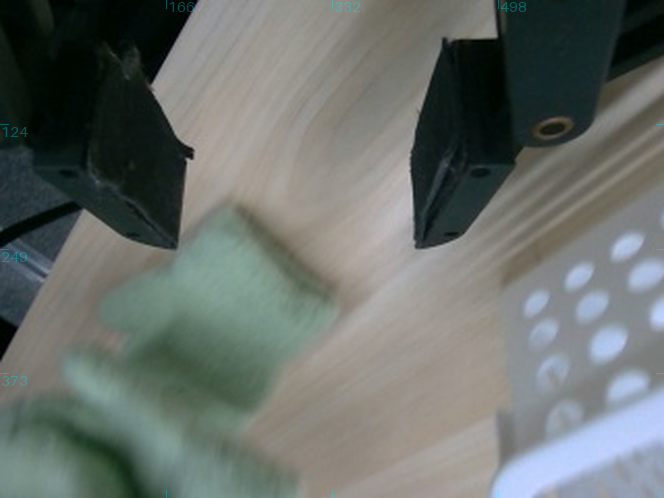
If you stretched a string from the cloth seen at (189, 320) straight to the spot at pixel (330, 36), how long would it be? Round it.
Measured in 3D, the distance from the cloth seen at (189, 320) to the spot at pixel (330, 36) is 13 cm.
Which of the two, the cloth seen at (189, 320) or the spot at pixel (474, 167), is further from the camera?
Of the two, the cloth seen at (189, 320) and the spot at pixel (474, 167), the farther is the cloth seen at (189, 320).
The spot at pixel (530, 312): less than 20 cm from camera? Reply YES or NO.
YES
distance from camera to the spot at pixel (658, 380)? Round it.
From the lens, the spot at pixel (658, 380) is about 9 cm away.
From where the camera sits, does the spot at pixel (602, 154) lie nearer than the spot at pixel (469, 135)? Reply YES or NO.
NO
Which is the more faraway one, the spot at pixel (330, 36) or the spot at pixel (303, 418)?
Measured from the camera, the farther of the spot at pixel (330, 36) and the spot at pixel (303, 418) is the spot at pixel (303, 418).
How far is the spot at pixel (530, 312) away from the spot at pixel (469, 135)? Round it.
A straight line from the spot at pixel (530, 312) to the spot at pixel (469, 135) would be 9 cm long.
